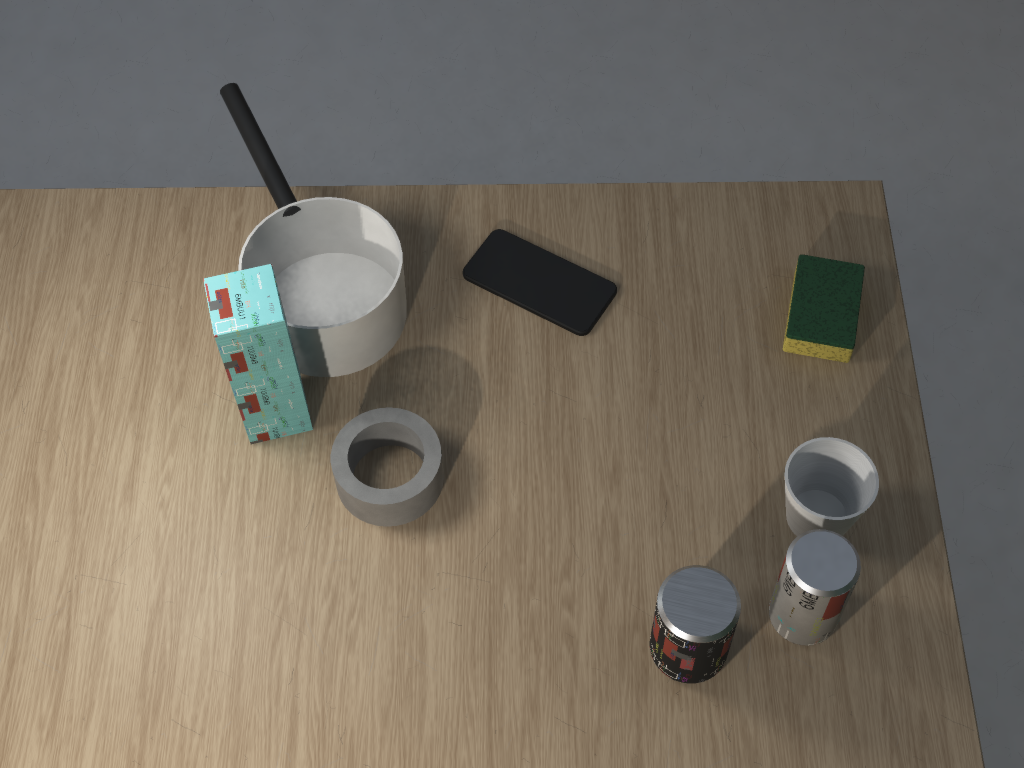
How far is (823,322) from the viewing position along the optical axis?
153.4 centimetres

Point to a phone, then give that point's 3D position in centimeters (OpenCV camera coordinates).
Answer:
(540, 282), at (3.1, -11.1, 159.7)

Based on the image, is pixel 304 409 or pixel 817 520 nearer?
pixel 817 520

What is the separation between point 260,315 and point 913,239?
56.63 inches

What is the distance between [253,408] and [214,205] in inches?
13.01

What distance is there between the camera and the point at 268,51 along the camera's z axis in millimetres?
2694

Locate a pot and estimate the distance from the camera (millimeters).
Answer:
[325, 266], 1617 millimeters

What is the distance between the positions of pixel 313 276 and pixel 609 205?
1.134ft

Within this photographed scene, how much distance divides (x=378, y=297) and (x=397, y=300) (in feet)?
0.27

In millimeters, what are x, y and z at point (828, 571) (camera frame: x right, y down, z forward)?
(280, 166, 1287)

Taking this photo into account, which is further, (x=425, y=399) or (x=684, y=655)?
(x=425, y=399)

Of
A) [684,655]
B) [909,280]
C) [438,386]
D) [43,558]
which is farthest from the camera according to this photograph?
[909,280]

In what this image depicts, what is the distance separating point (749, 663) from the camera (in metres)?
1.37

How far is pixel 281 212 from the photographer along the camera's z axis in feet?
5.08

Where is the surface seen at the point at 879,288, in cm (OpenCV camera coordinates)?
(40.3, -10.5, 159.6)

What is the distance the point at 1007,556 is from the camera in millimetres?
2136

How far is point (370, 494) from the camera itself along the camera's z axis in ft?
4.65

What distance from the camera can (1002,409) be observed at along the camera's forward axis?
7.440 feet

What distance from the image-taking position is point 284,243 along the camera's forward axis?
158.6cm
